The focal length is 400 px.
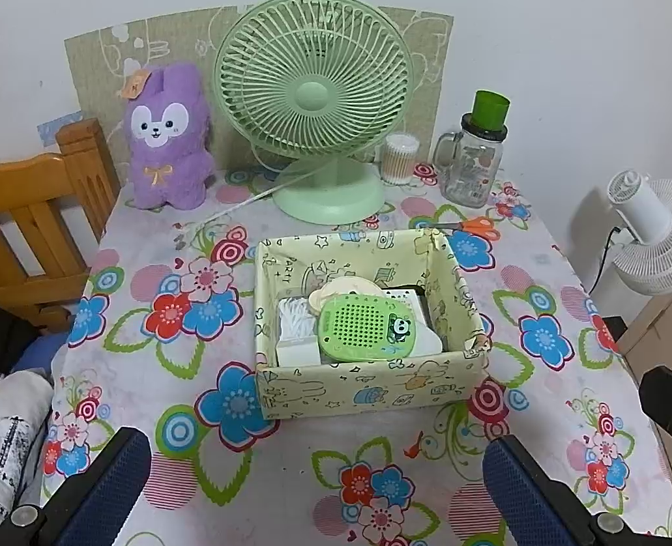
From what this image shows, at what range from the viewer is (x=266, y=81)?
1.264 ft

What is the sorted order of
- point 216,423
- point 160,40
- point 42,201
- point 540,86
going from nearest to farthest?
point 216,423
point 160,40
point 42,201
point 540,86

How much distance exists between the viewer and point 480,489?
329mm

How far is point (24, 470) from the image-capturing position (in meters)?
0.418

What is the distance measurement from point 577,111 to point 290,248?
695 mm

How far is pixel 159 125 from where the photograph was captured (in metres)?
0.514

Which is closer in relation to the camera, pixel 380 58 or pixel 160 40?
pixel 380 58

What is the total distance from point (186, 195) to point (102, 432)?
36.9 centimetres

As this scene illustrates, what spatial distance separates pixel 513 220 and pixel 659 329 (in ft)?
3.556

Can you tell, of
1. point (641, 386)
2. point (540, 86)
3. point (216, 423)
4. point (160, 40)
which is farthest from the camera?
point (540, 86)

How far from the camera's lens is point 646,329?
119.4cm

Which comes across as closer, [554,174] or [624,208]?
[624,208]

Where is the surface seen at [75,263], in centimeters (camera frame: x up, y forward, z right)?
(3.3, 70.4, -53.7)

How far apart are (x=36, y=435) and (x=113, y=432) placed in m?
0.298

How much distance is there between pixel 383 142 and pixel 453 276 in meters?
0.333

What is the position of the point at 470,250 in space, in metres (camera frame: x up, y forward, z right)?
(0.036, 0.564, 0.196)

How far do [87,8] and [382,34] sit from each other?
1.452 ft

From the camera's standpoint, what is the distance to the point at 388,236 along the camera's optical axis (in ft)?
1.373

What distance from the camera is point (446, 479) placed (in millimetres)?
337

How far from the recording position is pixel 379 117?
0.430 m

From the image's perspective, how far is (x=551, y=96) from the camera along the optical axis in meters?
0.654

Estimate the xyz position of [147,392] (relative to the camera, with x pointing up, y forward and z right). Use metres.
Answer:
(-0.125, 0.379, -0.201)

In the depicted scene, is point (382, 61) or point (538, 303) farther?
point (538, 303)
